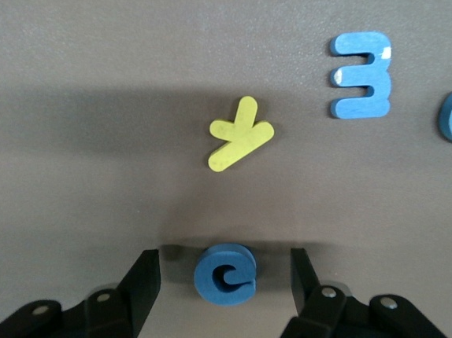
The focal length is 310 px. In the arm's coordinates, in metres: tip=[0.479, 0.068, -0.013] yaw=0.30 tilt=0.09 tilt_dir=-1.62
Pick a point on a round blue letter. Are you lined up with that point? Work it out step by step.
Round blue letter: at (224, 274)
Going straight down, the gripper lands at: (224, 261)
Gap right in the picture ~ 0.001 m
Gap up in the picture ~ 0.001 m
Picture right, in the arm's axes = (cos(yaw), sin(yaw)) = (cos(0.30), sin(0.30)) = (0.955, 0.296)
Picture up, in the arm's axes = (-sin(yaw), cos(yaw)) = (-0.296, 0.955)
Move = gap right * picture right + gap up * picture up = 0.001 * (0.955, 0.296) + 0.001 * (-0.296, 0.955) = (0.001, 0.001) m
New position = tip + move = (0.479, 0.068) + (0.001, 0.001) = (0.480, 0.069) m
Length of the move = sqrt(0.001**2 + 0.001**2) = 0.001 m
Lined up (within 0.02 m)? 0.001 < 0.02, so yes
